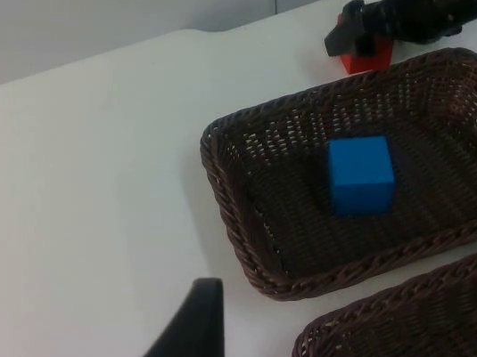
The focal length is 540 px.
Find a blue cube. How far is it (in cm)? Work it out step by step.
Location: (361, 172)
Edge pixels: (358, 138), (364, 214)
Size in pixels = √((364 - 358)² + (214 - 138)²) = 76 px
Actual size ≈ 6.9 cm
Distance from the camera = focal length × actual size / size in pixels = 540 × 6.9 / 76 = 49.0 cm
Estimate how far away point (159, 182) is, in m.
0.559
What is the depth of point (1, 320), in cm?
48.4
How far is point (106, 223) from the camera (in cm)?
53.5
